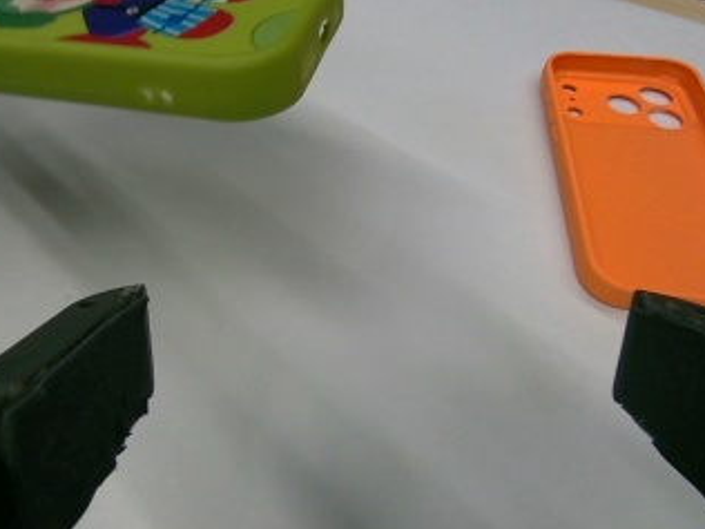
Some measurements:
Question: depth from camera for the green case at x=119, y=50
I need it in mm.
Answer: 106 millimetres

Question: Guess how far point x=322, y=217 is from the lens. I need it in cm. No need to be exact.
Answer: 20 centimetres

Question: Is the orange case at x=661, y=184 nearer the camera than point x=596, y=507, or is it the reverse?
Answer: point x=596, y=507

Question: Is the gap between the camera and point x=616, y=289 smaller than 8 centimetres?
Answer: no

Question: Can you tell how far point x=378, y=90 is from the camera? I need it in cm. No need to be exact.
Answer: 26 centimetres

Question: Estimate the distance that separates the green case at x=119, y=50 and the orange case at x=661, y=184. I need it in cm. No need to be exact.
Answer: 21 centimetres

